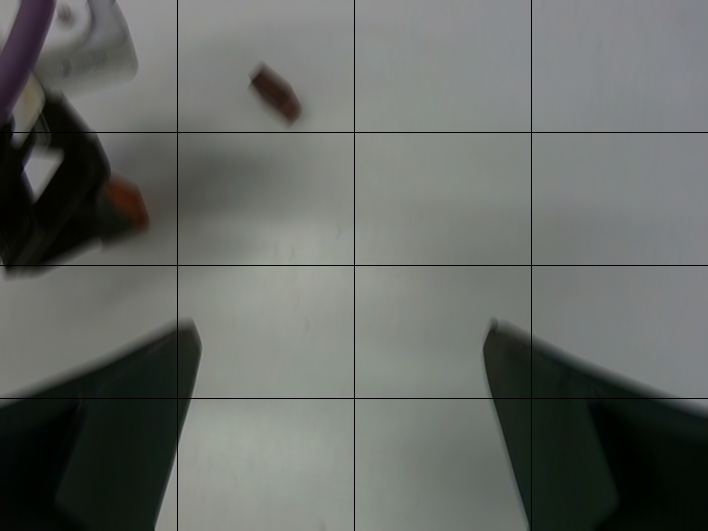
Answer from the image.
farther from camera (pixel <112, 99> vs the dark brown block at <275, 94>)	pixel <112, 99>
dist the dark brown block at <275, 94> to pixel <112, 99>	0.145 metres
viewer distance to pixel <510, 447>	0.126 metres
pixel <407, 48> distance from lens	0.341 metres
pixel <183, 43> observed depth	0.366 metres
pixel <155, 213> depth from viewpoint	0.348 metres
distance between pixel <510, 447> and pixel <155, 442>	0.090 metres
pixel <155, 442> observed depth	0.115 metres
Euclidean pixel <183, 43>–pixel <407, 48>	0.172 metres
